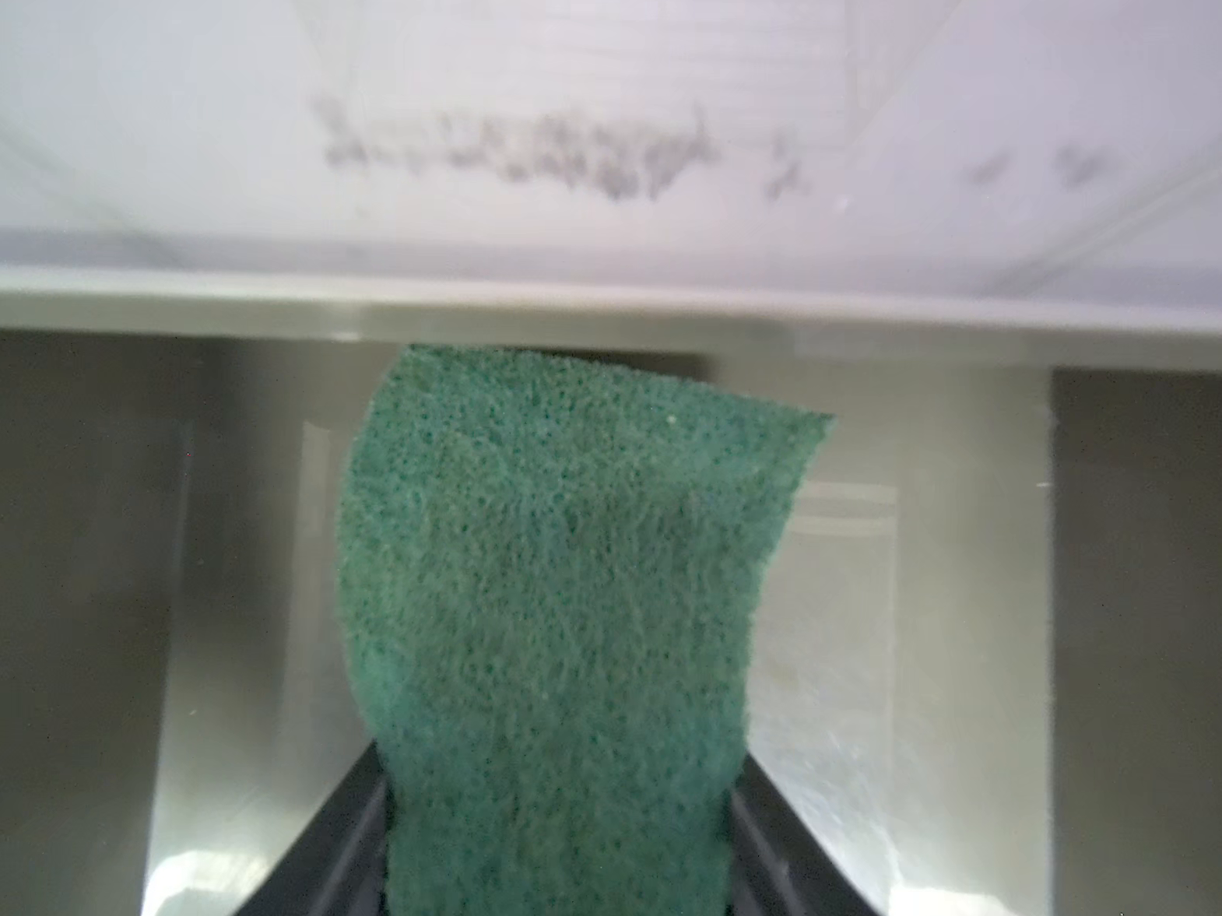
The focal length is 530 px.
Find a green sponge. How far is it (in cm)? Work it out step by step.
Location: (567, 499)
Edges: (342, 612), (743, 697)
Span in pixels = √((743 − 342)² + (697 − 612)²) = 410 px
Actual span ≈ 6.3 cm
Distance from the camera = focal length × actual span ÷ span in pixels = 530 × 6.3 ÷ 410 = 8.1 cm
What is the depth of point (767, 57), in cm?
6.2
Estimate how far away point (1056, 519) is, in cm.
11.0
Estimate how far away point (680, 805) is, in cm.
7.8
